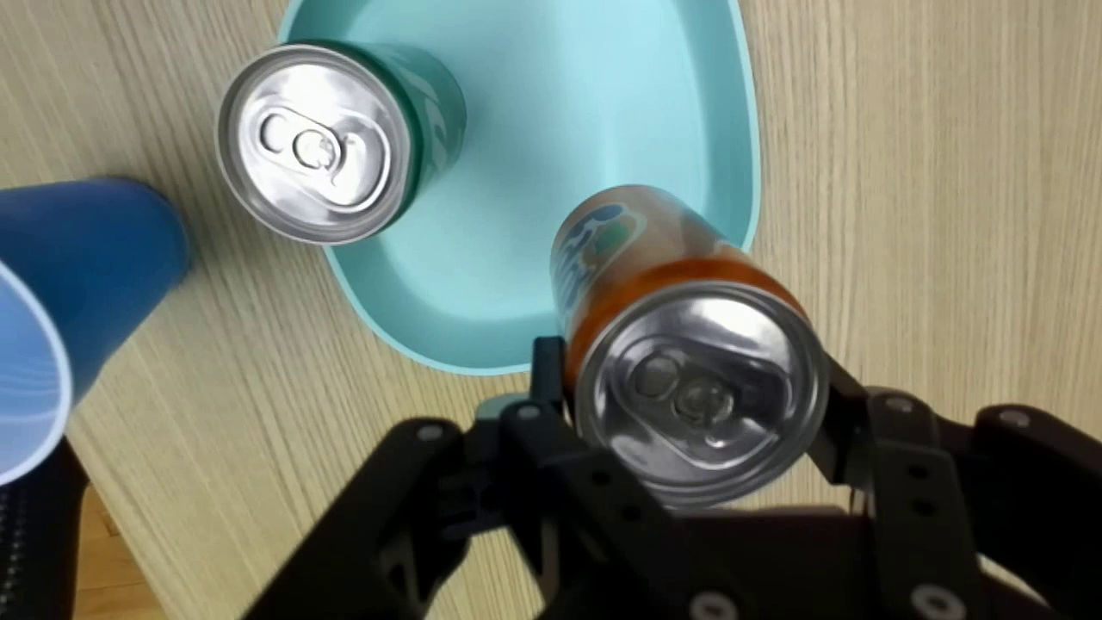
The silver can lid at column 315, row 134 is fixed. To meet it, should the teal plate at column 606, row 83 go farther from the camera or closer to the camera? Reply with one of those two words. closer
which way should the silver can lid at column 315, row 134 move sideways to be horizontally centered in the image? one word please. right
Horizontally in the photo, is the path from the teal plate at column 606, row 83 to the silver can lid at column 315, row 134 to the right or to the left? left
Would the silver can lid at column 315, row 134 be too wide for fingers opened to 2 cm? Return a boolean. True
